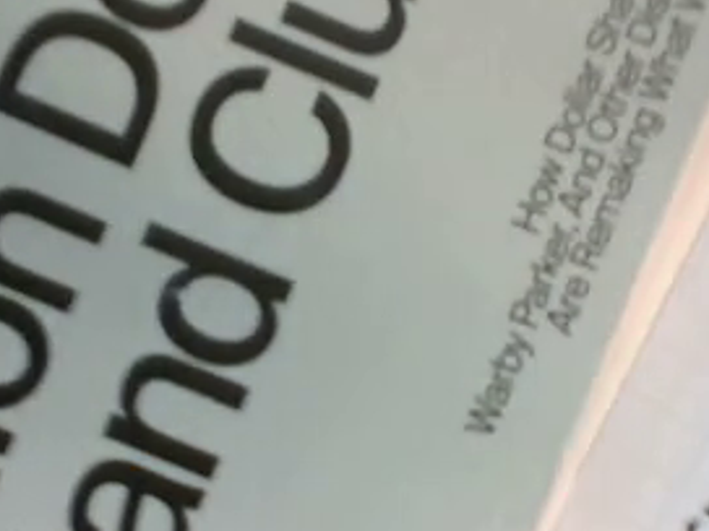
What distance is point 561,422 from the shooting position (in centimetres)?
20.8

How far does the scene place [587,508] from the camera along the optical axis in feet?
0.812

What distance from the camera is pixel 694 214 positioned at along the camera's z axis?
9.69 inches

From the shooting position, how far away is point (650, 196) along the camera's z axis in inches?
8.44

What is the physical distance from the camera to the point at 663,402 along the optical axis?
249 mm

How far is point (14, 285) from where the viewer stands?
8.12 inches

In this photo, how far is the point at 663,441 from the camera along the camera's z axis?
0.247m
